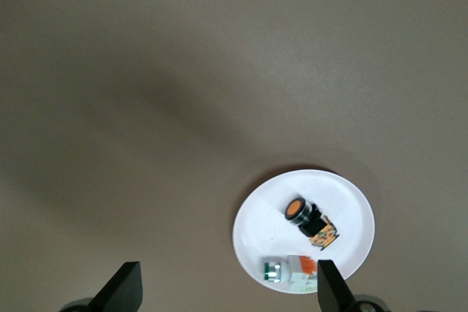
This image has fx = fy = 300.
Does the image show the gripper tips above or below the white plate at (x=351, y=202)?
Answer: below
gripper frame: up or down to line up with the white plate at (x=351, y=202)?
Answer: down
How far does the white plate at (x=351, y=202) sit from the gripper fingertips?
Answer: about 10.6 inches
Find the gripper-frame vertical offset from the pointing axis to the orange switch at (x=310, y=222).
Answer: down by 1.7 inches
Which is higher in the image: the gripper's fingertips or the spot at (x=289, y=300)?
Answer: the gripper's fingertips
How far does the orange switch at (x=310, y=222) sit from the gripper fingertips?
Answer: about 8.9 inches
